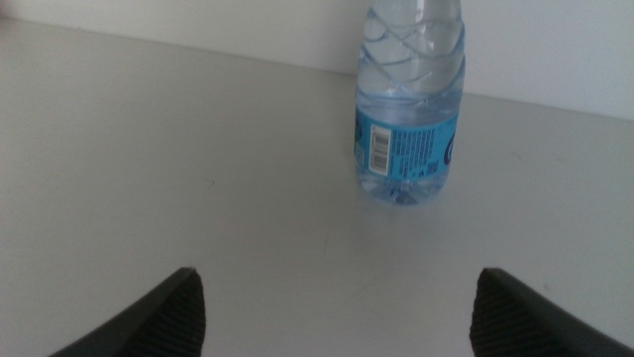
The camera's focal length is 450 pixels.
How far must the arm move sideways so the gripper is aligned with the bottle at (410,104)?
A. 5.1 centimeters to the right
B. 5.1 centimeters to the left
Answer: A
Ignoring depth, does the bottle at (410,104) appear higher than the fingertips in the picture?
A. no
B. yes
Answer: B
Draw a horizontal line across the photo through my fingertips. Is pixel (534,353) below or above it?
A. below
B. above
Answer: A
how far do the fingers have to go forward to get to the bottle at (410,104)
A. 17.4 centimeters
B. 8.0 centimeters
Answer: A
